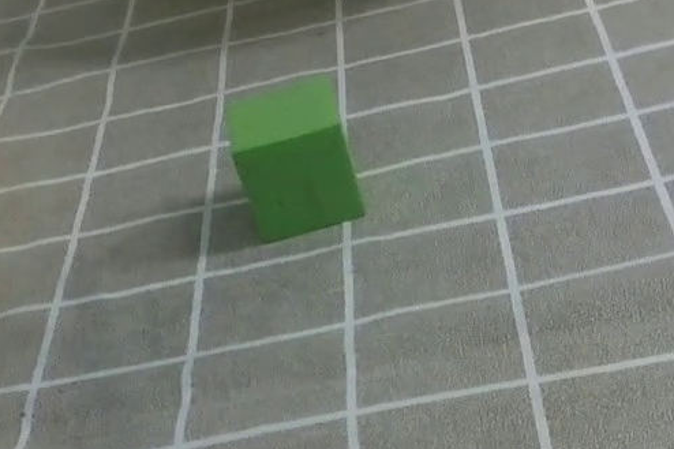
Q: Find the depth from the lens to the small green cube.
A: The camera is 0.378 metres from the small green cube.
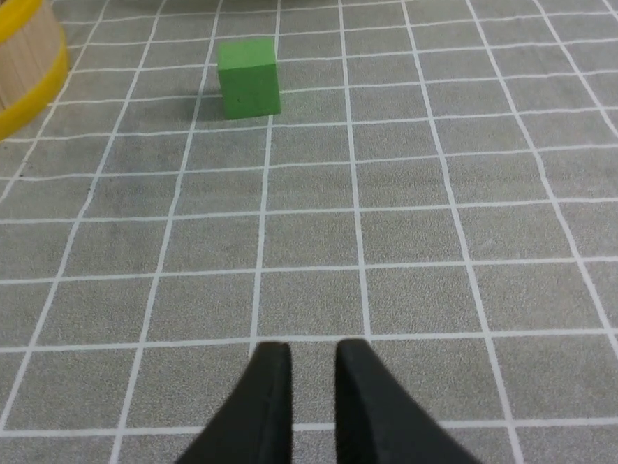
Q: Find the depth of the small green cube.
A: The camera is 0.373 metres from the small green cube.
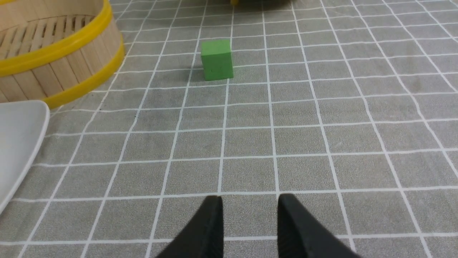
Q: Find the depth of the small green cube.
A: The camera is 0.373 metres from the small green cube.
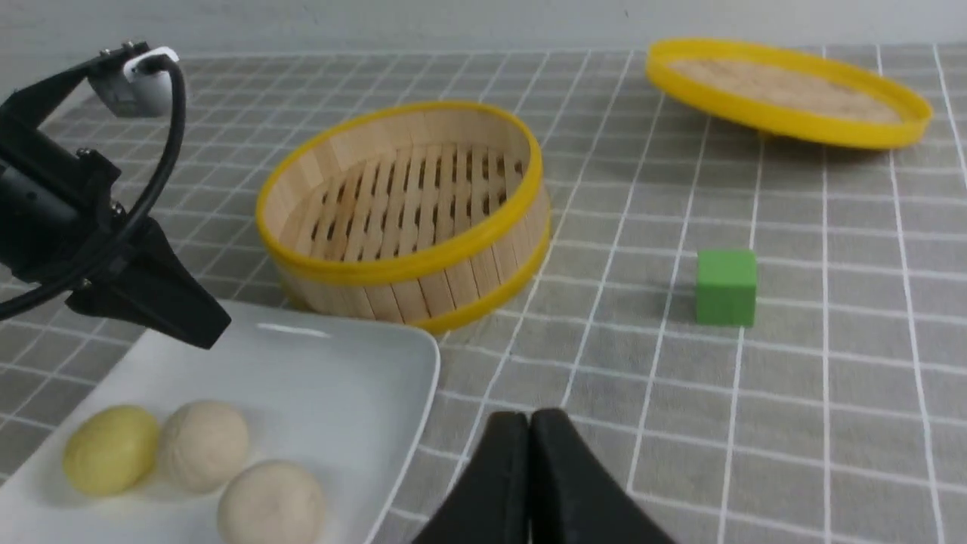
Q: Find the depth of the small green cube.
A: The camera is 0.433 metres from the small green cube.
